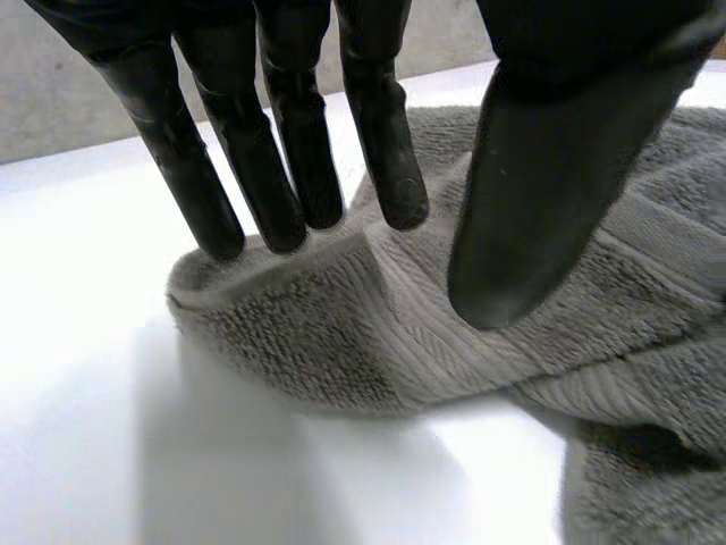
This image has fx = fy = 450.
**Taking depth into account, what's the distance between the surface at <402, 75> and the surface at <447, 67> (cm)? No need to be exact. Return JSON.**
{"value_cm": 10}

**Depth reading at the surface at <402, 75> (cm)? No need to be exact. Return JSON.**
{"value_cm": 77}

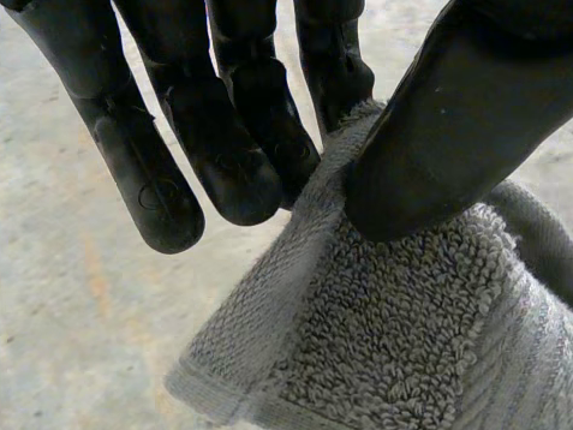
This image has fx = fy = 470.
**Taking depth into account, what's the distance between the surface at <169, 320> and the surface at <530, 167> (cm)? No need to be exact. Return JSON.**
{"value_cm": 55}

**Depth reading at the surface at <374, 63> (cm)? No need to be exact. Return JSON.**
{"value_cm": 72}

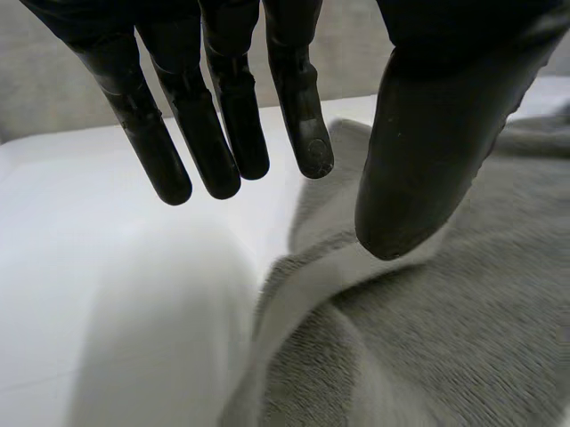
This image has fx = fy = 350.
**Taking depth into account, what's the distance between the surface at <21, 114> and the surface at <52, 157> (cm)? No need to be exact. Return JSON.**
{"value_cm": 14}

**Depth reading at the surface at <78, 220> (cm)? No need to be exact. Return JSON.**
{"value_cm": 39}

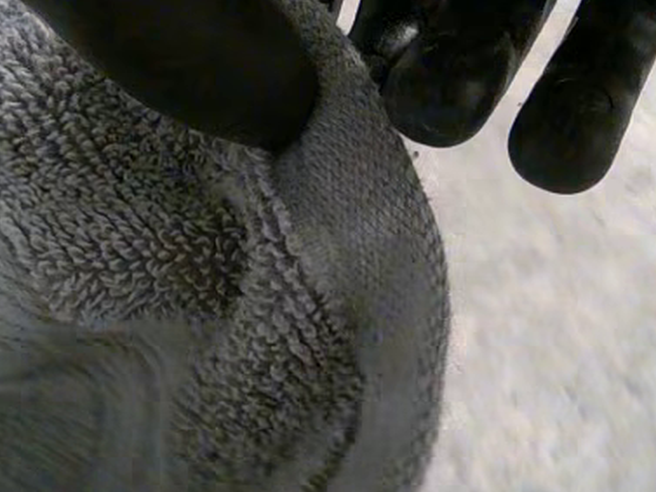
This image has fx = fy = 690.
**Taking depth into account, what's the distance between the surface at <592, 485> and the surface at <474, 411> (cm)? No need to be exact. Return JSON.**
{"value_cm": 10}

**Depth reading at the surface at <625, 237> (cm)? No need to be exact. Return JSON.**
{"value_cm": 61}

